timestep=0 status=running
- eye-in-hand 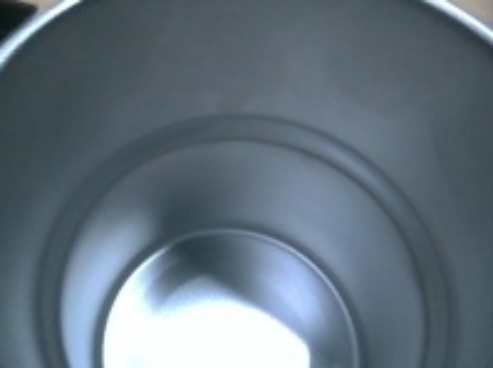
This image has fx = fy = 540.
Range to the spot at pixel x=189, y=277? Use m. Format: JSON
{"estimate_m": 0.110}
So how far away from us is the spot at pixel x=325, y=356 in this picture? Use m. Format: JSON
{"estimate_m": 0.105}
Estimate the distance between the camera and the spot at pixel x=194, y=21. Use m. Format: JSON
{"estimate_m": 0.078}
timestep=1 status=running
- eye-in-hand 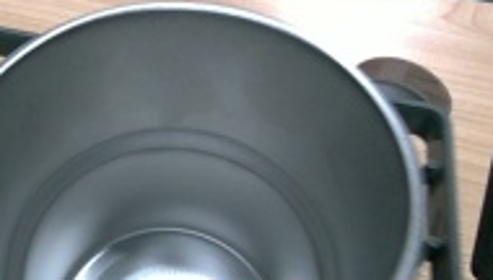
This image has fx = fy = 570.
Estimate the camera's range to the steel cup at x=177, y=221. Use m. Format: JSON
{"estimate_m": 0.142}
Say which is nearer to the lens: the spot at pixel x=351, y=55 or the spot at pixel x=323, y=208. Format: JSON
{"estimate": "spot at pixel x=323, y=208"}
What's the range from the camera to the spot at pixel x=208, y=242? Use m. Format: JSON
{"estimate_m": 0.142}
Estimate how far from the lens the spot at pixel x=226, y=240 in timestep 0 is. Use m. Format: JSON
{"estimate_m": 0.111}
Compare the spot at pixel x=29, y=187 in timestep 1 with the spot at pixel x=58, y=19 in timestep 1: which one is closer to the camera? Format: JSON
{"estimate": "spot at pixel x=29, y=187 in timestep 1"}
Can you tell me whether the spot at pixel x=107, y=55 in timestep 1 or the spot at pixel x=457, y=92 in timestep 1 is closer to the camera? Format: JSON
{"estimate": "spot at pixel x=107, y=55 in timestep 1"}
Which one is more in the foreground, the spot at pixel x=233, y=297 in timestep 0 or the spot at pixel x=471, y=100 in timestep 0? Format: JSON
{"estimate": "spot at pixel x=471, y=100 in timestep 0"}
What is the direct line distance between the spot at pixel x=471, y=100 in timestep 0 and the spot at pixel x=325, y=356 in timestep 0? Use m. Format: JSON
{"estimate_m": 0.056}
